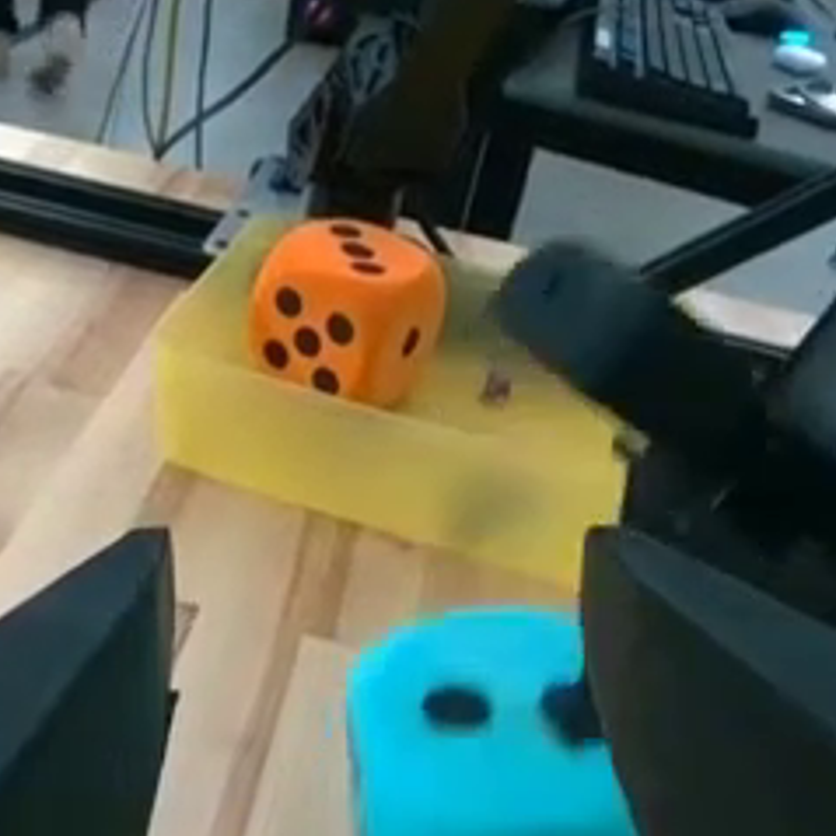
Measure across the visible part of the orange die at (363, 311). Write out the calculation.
Real size ≈ 10.4 cm
Edges: (252, 280), (437, 333)
Size in pixels = √((437 - 252)² + (333 - 280)²) = 192 px
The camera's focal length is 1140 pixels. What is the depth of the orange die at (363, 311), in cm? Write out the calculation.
Distance = focal length · real size / size in pixels = 1140 · 10.4 / 192 = 61.8 cm
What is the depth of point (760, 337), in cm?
77.1
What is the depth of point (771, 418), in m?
0.255
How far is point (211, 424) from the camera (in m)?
0.539
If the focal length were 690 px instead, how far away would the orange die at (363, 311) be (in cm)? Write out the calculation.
Distance = focal length · real size / size in pixels = 690 · 10.4 / 192 = 37.4 cm
